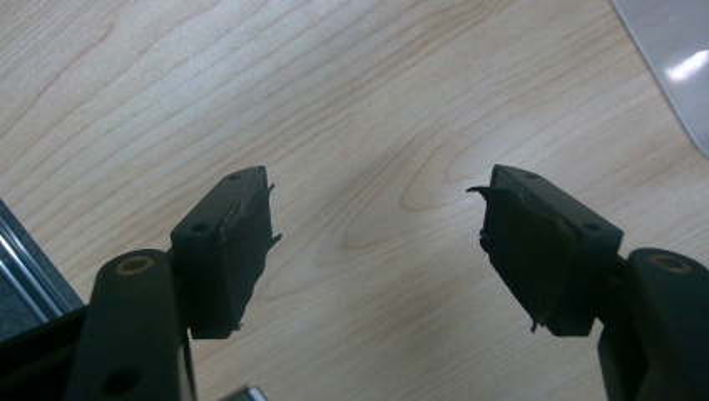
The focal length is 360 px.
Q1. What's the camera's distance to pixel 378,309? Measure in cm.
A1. ~16 centimetres

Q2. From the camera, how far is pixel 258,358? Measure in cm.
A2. ~17 centimetres

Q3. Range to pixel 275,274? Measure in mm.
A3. ~161 millimetres

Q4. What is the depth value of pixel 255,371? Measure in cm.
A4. ~17 centimetres

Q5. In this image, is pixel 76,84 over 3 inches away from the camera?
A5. Yes

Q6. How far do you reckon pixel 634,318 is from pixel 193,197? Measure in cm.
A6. ~15 centimetres

